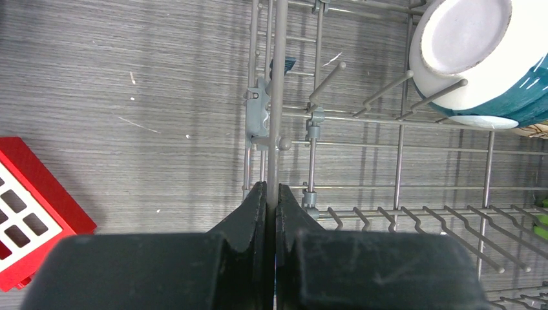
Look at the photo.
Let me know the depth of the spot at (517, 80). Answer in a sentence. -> The range from the camera to the spot at (517, 80) is 0.169 m.
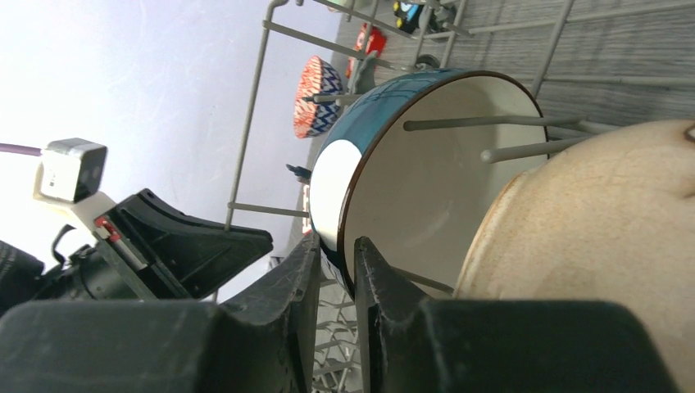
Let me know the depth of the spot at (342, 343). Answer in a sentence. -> The range from the camera to the spot at (342, 343) is 0.427 m.
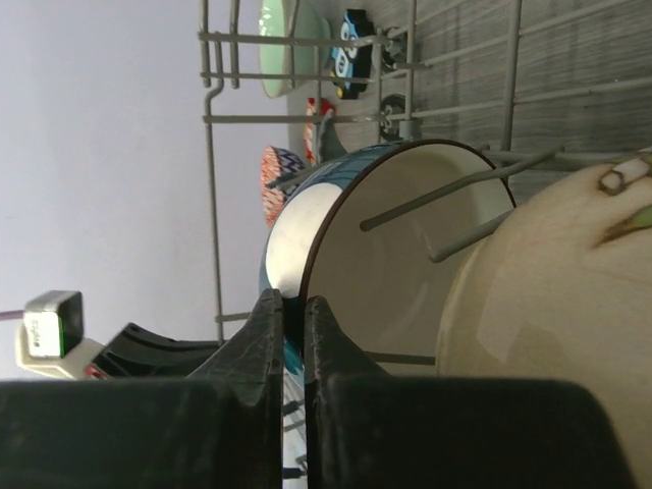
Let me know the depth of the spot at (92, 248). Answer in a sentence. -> The range from the camera to the spot at (92, 248) is 0.674 m.
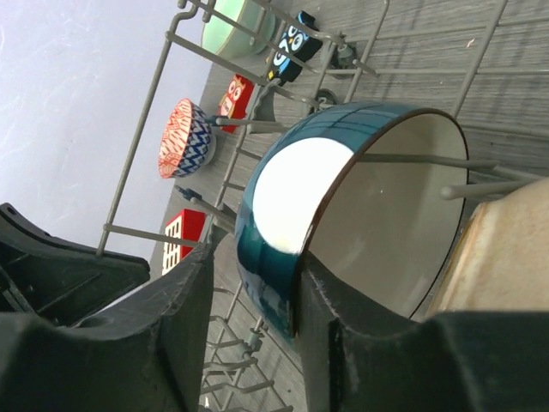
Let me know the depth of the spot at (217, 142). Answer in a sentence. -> The range from the camera to the spot at (217, 142) is 0.536 m.
